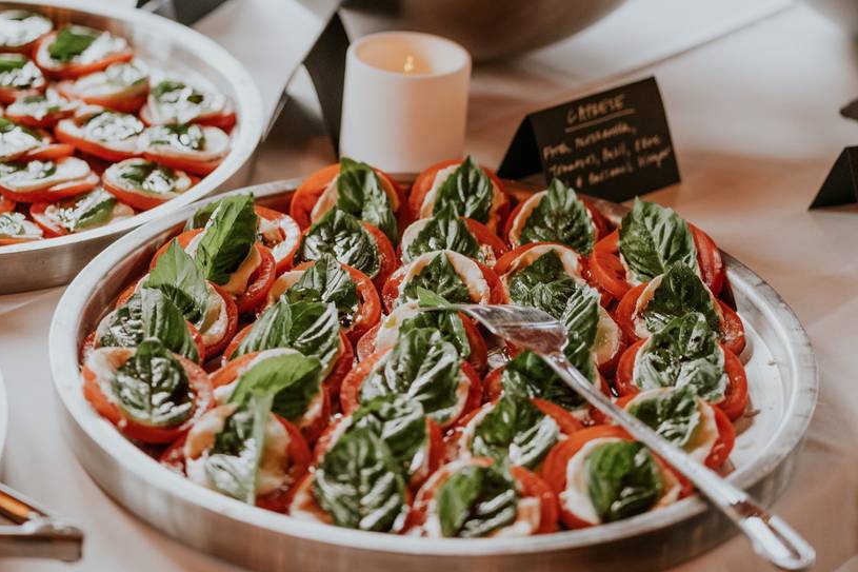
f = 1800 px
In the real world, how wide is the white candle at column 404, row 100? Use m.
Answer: 0.085
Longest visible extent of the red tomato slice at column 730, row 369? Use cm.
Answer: 7.5
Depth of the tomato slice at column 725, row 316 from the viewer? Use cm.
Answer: 107.4
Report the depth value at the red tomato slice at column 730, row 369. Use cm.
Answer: 100.5
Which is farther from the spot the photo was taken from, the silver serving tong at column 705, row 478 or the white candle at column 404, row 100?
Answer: white candle
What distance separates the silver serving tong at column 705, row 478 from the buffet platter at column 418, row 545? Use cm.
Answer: 14.9
